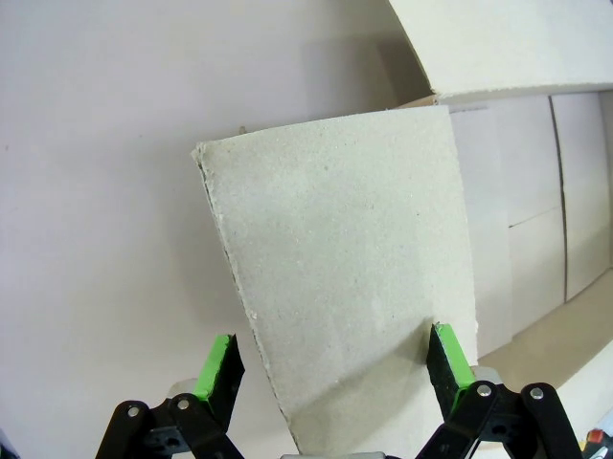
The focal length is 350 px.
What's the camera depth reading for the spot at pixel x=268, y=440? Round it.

About 28 cm

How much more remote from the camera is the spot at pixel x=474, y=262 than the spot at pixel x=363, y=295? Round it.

About 16 cm

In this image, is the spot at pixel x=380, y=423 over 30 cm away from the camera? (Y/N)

N

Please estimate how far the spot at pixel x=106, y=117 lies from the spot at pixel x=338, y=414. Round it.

About 23 cm

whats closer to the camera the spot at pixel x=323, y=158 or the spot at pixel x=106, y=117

The spot at pixel x=323, y=158

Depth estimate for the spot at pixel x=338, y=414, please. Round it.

About 13 cm

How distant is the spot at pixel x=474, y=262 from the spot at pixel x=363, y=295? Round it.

About 21 cm

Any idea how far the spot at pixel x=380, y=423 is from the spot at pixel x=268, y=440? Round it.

About 19 cm

